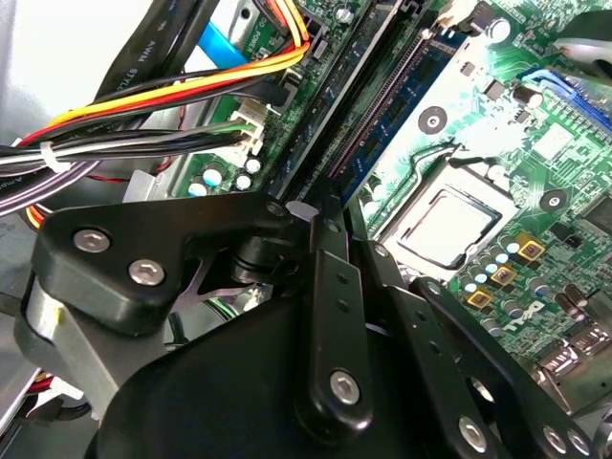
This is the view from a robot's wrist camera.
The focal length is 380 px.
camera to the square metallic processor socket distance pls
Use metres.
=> 0.174 m
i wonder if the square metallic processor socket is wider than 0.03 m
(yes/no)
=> yes
